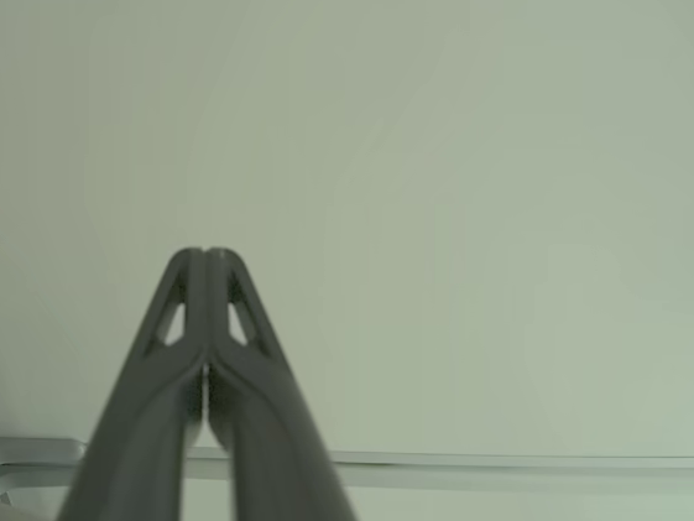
From the viewpoint of this photo, the surface at (x=455, y=390) is 0.829 metres away.
A string stretched from the surface at (x=411, y=198) to the surface at (x=455, y=390) would measure 0.292 metres.
Between the surface at (x=411, y=198) and the surface at (x=645, y=347), the object deeper in the scene is the surface at (x=645, y=347).
The surface at (x=657, y=345) is at a depth of 0.789 metres.
The surface at (x=645, y=347) lies at a distance from the surface at (x=681, y=275) of about 0.104 metres.
